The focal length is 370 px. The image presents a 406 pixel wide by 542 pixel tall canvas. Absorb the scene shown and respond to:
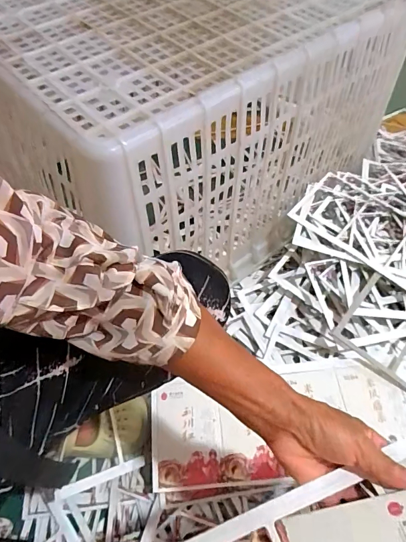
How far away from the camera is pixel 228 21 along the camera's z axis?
0.548 m

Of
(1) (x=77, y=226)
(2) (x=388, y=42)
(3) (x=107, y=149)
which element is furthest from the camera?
(2) (x=388, y=42)

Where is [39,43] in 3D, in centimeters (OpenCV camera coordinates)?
(-22.6, -31.3, 49.8)

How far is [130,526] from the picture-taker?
542 millimetres

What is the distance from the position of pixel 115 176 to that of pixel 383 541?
40.6 centimetres

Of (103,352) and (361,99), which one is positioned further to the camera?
(361,99)

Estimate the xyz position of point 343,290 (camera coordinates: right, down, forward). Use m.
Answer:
(0.250, 0.033, 0.681)

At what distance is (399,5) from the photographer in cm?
60.9

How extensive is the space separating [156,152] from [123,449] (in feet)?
1.424

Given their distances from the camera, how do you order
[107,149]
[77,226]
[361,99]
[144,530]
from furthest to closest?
[361,99], [144,530], [107,149], [77,226]

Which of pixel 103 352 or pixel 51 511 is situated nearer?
pixel 103 352

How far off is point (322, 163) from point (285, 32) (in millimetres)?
303

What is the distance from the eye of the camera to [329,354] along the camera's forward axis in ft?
2.101

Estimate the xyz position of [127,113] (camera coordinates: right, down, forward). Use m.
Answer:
(-0.086, -0.178, 0.415)

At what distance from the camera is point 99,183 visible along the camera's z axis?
428 mm

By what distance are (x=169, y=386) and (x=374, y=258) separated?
0.423m

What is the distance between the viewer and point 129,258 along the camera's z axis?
11.43 inches

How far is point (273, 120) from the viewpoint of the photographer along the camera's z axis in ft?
1.755

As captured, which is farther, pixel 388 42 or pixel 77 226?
pixel 388 42

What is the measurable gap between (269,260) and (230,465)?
15.94 inches

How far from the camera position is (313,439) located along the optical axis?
0.317m

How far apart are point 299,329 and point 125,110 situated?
461 mm

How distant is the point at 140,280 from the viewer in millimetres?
297
